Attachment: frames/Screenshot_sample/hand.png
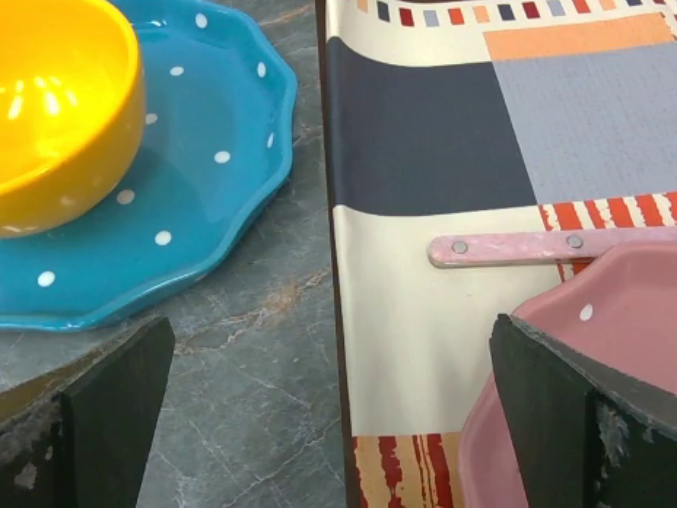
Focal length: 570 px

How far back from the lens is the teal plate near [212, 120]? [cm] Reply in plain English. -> 26.9 cm from the camera.
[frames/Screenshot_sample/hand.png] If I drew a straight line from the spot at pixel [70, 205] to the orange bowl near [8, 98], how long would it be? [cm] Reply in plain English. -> Best guess: 7.2 cm.
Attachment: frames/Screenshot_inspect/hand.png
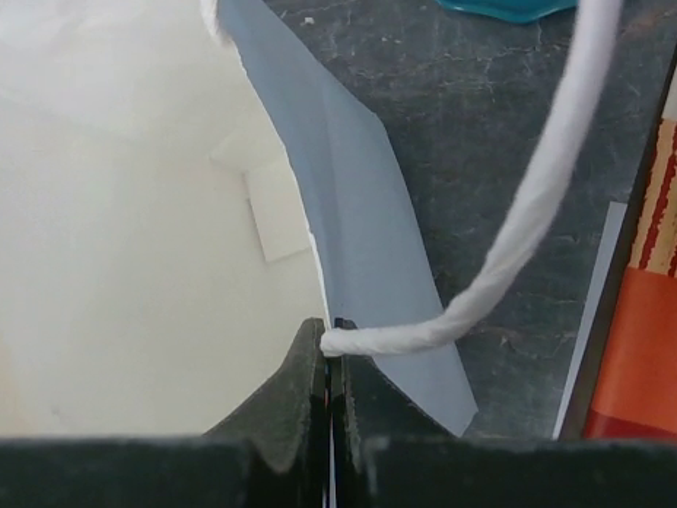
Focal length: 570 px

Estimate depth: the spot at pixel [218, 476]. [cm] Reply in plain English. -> Roughly 3.3 cm from the viewpoint.
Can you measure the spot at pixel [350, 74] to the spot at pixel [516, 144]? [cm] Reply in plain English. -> Just about 13.2 cm.
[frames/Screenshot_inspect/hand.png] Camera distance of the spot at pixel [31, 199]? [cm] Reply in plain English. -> That's 22.9 cm.
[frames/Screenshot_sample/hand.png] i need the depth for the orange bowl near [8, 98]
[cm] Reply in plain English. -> Roughly 23.7 cm.
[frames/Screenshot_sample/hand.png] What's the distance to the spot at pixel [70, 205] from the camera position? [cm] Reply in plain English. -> Roughly 20.4 cm from the viewpoint.
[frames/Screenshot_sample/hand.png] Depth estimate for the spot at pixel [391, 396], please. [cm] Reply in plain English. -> That's 20.3 cm.
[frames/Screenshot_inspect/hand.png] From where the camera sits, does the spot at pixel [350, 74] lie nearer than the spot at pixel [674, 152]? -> no
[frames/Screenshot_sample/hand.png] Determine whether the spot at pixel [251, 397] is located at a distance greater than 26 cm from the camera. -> no
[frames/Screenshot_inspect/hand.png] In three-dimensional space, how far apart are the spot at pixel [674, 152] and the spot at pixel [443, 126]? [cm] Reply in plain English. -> Close to 14.4 cm.
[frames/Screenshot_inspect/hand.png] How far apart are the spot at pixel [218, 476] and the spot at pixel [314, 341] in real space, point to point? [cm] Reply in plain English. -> My estimate is 9.3 cm.
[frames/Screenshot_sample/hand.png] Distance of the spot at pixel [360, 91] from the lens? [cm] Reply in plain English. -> Roughly 27.4 cm from the viewpoint.
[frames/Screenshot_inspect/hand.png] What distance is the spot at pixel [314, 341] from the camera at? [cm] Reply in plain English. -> That's 12.5 cm.
